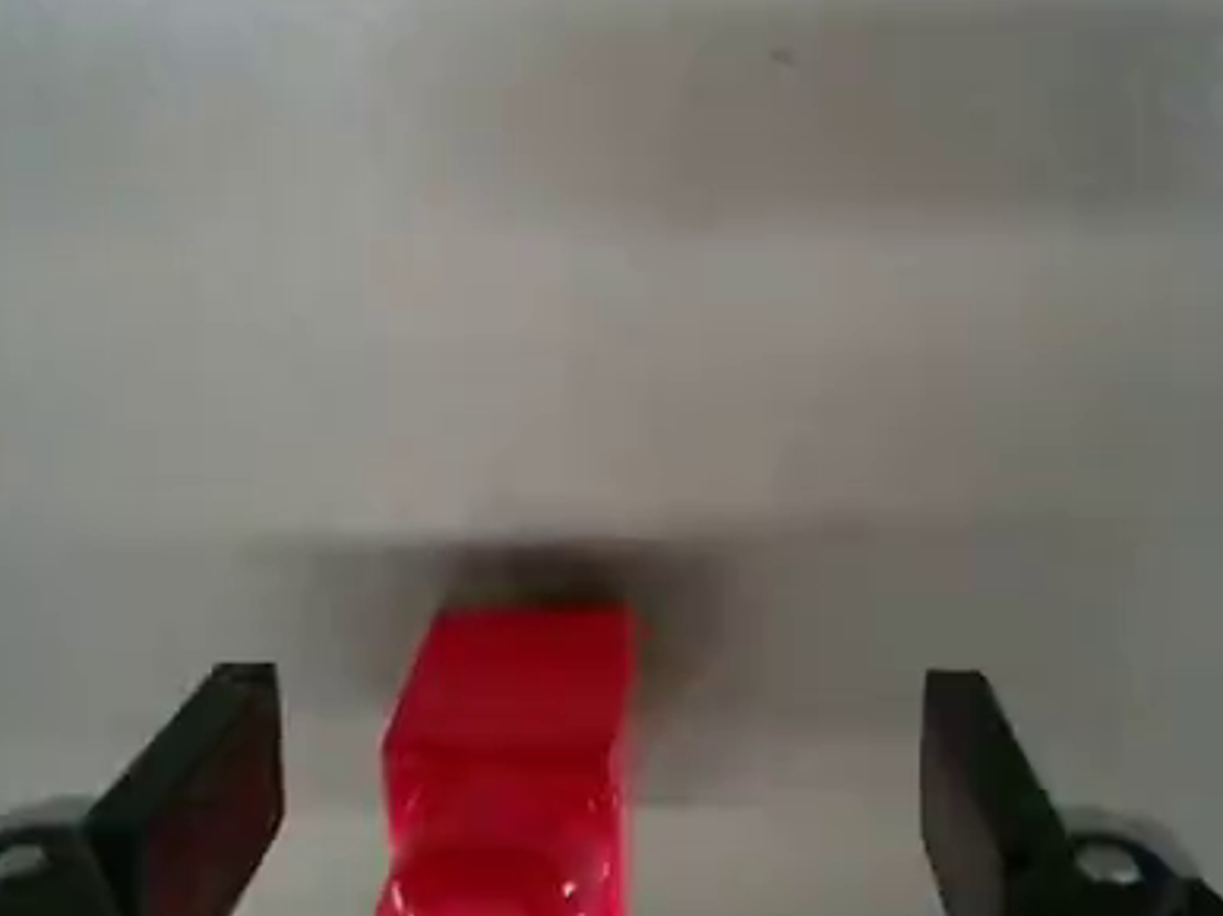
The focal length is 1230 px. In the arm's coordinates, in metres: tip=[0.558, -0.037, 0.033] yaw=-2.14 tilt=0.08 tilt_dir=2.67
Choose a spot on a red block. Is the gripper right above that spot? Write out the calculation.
Red block: at (500, 901)
Where the gripper would land: (617, 609)
Gap right in the image ≈ -0.011 m
Gap up in the image ≈ -0.014 m
Image right, in the arm's axes = (cos(yaw), sin(yaw)) = (cos(-2.14), sin(-2.14)) = (-0.539, -0.842)
Image up, in the arm's axes = (-sin(yaw), cos(yaw)) = (0.842, -0.539)
Move = gap right · image right + gap up · image up = -0.011 · (-0.539, -0.842) + (-0.014) · (0.842, -0.539) = (-0.006, 0.017) m
New position = tip + move = (0.558, -0.037) + (-0.006, 0.017) = (0.552, -0.020) m
Distance to move = √((-0.006)² + 0.017²) = 0.018 m
Lined up (within 0.02 m)? 0.018 < 0.02, so yes
